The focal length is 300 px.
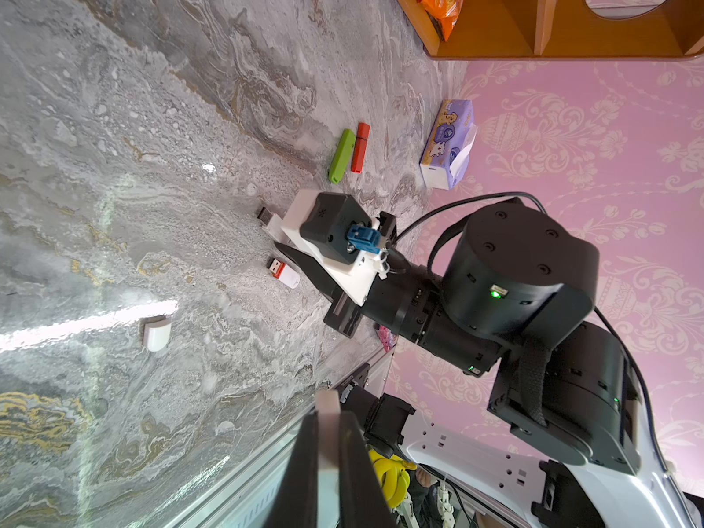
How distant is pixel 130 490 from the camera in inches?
8.97

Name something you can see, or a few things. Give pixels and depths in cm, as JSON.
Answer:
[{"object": "usb drive", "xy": [271, 221], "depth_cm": 26.6}, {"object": "green drive", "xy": [341, 155], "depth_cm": 33.4}, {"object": "thin white cover", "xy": [327, 401], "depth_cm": 10.0}]

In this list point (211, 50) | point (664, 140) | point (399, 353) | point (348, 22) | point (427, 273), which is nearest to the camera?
point (211, 50)

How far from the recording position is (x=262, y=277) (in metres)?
0.289

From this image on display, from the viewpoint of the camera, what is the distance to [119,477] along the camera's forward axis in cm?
21.4

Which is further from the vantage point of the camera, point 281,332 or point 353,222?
point 281,332

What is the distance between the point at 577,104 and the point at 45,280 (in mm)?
867

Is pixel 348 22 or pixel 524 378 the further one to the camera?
pixel 348 22

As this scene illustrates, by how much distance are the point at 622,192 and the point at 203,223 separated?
2.553 feet

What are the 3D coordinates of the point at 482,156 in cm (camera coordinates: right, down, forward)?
(31.0, -24.3, 73.7)

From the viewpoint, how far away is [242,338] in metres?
0.291

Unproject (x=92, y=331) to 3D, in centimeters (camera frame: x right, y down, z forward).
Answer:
(-15.9, 3.9, 17.0)

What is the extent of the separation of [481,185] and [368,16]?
1.717 ft

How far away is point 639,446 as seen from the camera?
0.718 ft

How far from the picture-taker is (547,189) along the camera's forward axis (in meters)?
0.686

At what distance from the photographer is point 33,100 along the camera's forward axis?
0.121 metres

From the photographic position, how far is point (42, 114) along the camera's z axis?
12.4 cm

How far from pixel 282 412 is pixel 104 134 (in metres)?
0.372
